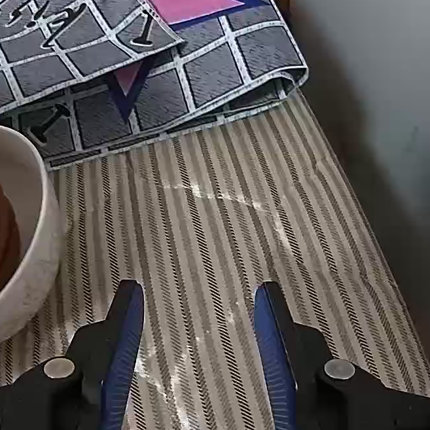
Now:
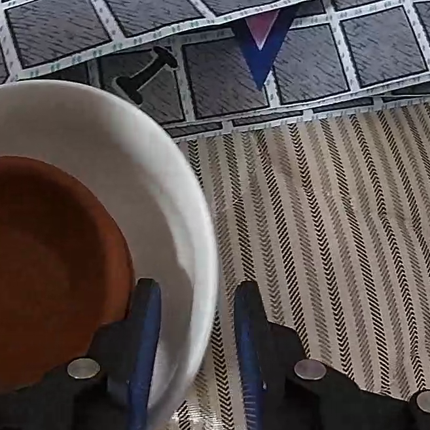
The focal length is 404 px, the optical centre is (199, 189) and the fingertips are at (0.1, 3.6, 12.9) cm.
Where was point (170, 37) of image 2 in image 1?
[56, 95]
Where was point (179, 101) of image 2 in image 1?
[71, 138]
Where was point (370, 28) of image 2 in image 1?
[204, 64]
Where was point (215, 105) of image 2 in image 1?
[95, 138]
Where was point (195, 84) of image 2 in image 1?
[82, 126]
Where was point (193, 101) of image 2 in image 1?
[80, 137]
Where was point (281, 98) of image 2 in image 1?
[140, 126]
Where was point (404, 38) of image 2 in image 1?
[227, 65]
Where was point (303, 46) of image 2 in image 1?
[157, 88]
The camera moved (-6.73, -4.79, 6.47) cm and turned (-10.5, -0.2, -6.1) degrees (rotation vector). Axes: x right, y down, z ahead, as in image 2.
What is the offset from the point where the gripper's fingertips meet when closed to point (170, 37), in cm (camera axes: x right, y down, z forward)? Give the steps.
Same point in image 1: (56, 95)
Lens distortion: too large to triangulate
Estimated depth ≈ 18.0 cm
Right of the camera ≈ -1.4 cm
Down from the camera ≈ -7.1 cm
Offset = (right, down, depth) − fingertips = (-1.4, -7.1, 18.0) − (0.1, 3.6, 12.9) = (-1.5, -10.7, 5.1) cm
Between the fingers? no
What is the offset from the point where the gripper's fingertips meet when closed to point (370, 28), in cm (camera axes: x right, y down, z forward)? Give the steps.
Same point in image 1: (204, 64)
Lens distortion: too large to triangulate
Estimated depth ≈ 17.0 cm
Right of the camera ≈ 8.2 cm
Down from the camera ≈ -7.7 cm
Offset = (right, down, depth) − fingertips = (8.2, -7.7, 17.0) − (0.1, 3.6, 12.9) = (8.1, -11.3, 4.1) cm
Between the fingers? no
